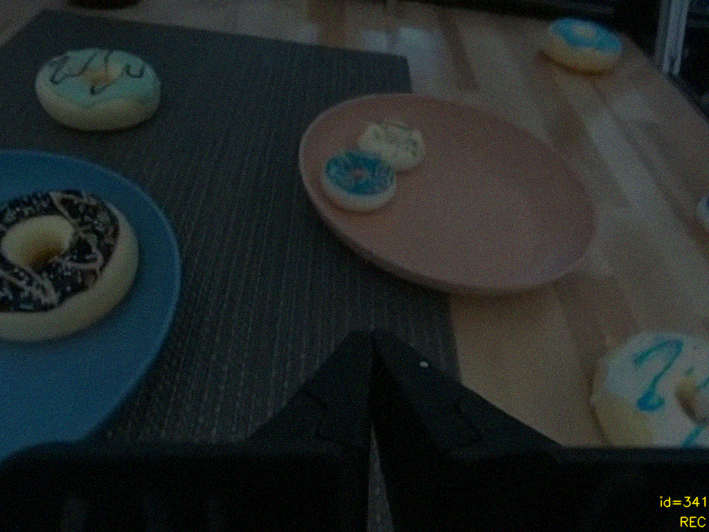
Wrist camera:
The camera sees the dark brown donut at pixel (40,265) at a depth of 0.194 m.
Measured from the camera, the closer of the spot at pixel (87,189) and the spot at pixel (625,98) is the spot at pixel (87,189).
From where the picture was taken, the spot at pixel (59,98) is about 0.294 m away.
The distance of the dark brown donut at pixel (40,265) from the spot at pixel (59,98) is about 0.156 m.
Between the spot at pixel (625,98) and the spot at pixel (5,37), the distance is 0.559 m.
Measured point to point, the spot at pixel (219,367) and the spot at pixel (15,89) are 0.279 m apart.
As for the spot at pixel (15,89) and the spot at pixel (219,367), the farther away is the spot at pixel (15,89).
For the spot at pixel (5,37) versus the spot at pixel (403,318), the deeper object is the spot at pixel (5,37).
